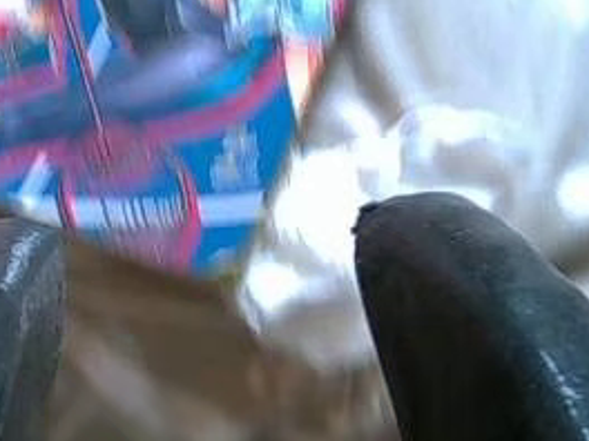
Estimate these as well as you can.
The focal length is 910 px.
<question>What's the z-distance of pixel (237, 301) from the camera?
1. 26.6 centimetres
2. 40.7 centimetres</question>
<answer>1</answer>
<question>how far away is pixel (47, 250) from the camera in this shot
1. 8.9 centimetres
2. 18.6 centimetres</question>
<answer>1</answer>
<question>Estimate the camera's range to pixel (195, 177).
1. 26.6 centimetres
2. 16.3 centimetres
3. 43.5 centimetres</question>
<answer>1</answer>
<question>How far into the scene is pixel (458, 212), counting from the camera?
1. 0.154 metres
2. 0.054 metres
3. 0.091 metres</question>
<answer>3</answer>
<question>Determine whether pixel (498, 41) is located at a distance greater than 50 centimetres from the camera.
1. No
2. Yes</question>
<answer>1</answer>
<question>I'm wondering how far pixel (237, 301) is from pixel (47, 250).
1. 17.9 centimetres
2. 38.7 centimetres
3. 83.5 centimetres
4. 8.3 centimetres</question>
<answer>1</answer>
